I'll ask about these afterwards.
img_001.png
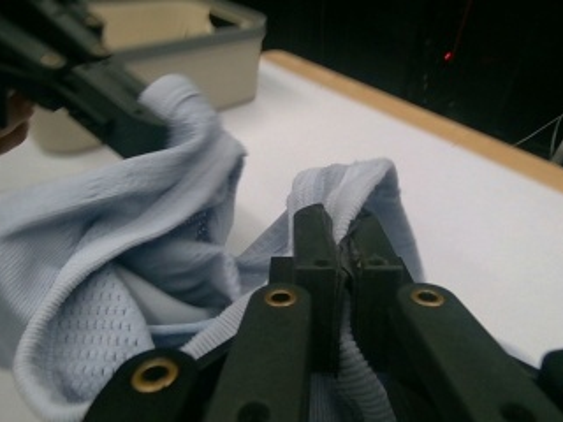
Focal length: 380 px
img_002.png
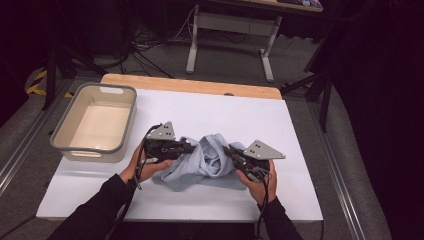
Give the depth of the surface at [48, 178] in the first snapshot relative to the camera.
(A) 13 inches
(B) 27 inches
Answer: (A)
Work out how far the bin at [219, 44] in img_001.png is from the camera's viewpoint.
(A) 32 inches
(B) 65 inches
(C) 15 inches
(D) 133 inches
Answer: (C)
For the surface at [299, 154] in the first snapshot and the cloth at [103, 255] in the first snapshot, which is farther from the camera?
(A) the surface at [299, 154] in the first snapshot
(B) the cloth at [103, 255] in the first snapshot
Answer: (A)
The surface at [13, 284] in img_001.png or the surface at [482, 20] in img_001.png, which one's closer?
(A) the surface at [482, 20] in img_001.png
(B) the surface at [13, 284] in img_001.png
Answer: (B)
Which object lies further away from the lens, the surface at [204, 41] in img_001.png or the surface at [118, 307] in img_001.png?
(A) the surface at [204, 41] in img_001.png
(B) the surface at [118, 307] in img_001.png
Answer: (A)
